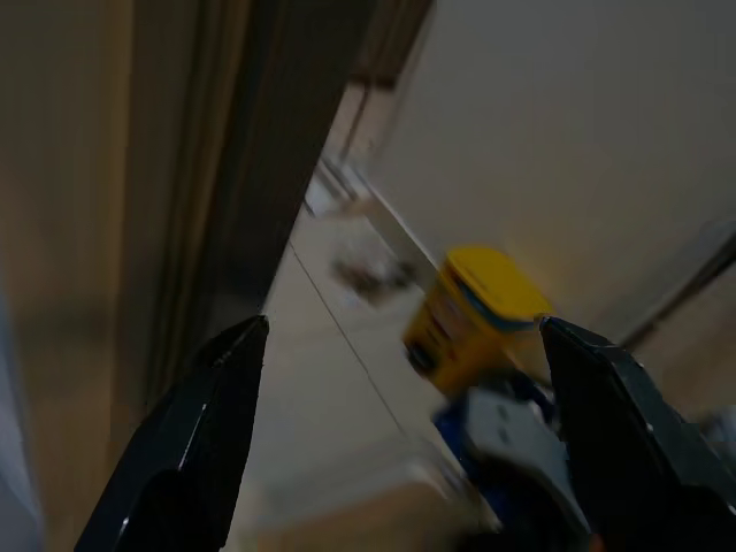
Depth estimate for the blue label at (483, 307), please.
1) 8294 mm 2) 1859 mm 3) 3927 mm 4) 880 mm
4)
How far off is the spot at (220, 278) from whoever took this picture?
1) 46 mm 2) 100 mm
2)
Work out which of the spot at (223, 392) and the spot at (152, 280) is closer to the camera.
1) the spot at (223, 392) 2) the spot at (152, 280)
1)
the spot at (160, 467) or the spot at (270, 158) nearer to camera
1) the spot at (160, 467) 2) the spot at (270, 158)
1)
